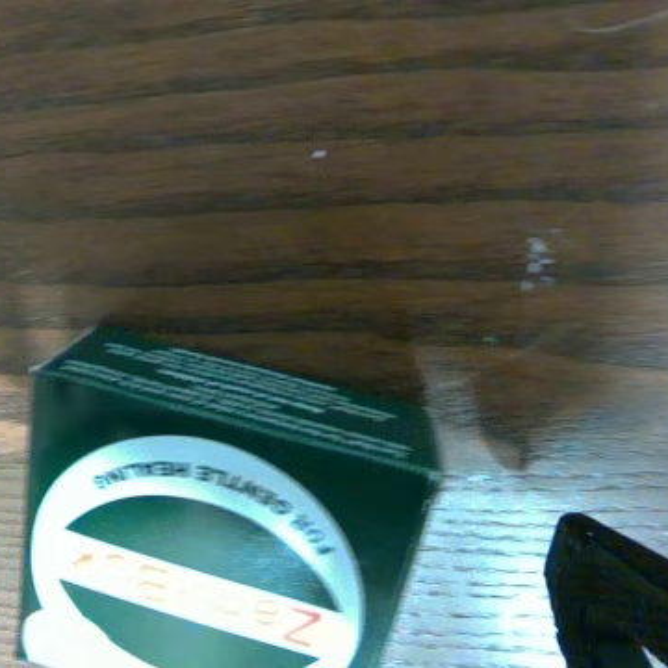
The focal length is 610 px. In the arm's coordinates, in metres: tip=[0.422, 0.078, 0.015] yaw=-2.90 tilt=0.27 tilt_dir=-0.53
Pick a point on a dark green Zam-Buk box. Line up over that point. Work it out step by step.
Dark green Zam-Buk box: pixel (232, 479)
Spot straight below the gripper: (242, 549)
Offset right in the image ≈ -0.002 m
Offset up in the image ≈ 0.013 m
Image right, in the arm's axes = (cos(yaw), sin(yaw)) = (cos(-2.90), sin(-2.90)) = (-0.971, -0.239)
Image up, in the arm's axes = (-sin(yaw), cos(yaw)) = (0.239, -0.971)
Move = offset right × image right + offset up × image up = -0.002 × (-0.971, -0.239) + 0.013 × (0.239, -0.971) = (0.005, -0.012) m
Target = tip + move = (0.422, 0.078) + (0.005, -0.012) = (0.427, 0.066) m
Length of the move = √(0.005² + (-0.012)²) = 0.013 m
Lined up to begin with (within 0.02 m)? 0.013 < 0.02, so yes
